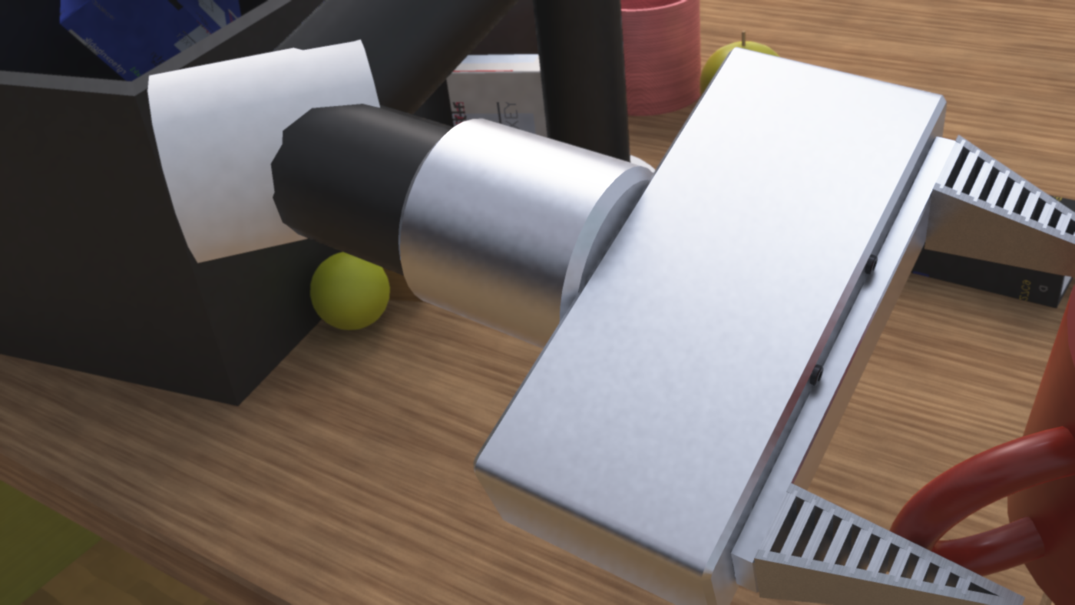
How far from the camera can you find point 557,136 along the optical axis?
608 millimetres

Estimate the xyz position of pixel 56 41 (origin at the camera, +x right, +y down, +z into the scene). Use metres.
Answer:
(-0.341, -0.185, 0.765)

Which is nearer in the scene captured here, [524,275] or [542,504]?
[542,504]

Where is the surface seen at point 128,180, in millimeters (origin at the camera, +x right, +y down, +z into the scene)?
(-185, -55, 487)

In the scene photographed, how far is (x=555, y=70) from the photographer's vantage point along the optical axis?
0.583 m

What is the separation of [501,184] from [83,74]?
615 millimetres

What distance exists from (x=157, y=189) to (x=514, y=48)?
0.367 meters

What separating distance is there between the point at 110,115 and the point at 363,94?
0.633 feet

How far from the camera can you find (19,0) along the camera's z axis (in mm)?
732

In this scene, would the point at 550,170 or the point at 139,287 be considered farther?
the point at 139,287

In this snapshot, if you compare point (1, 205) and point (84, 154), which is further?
point (1, 205)

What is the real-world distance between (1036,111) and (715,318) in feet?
1.864

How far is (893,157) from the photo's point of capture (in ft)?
0.908

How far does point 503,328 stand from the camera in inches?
11.79

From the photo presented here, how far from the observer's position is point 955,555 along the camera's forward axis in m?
0.255

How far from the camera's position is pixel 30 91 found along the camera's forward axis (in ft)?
1.575

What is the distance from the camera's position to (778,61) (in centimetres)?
30.4
